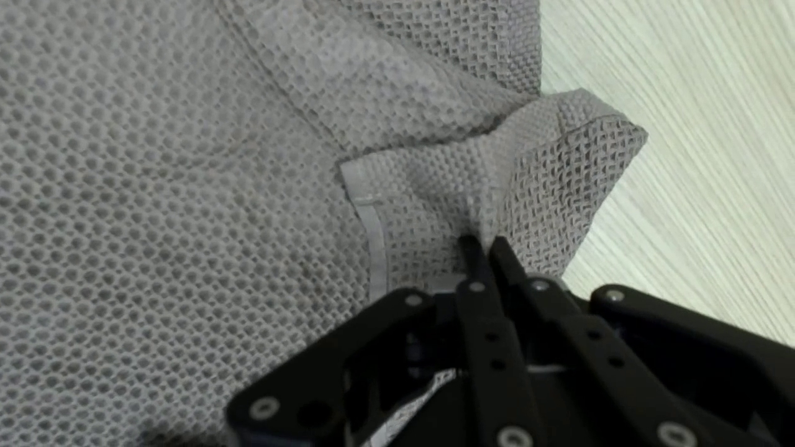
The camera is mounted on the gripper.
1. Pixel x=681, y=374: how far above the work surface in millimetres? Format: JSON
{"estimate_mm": 118}
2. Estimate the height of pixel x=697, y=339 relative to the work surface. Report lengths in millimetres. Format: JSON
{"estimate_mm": 122}
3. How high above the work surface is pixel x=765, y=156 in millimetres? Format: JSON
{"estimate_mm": 0}
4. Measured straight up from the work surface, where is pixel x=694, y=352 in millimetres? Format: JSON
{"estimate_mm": 121}
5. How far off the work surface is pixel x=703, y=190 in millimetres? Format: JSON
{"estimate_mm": 0}
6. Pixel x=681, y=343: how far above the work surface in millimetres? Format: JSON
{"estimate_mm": 119}
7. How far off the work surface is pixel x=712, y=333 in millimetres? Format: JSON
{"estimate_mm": 123}
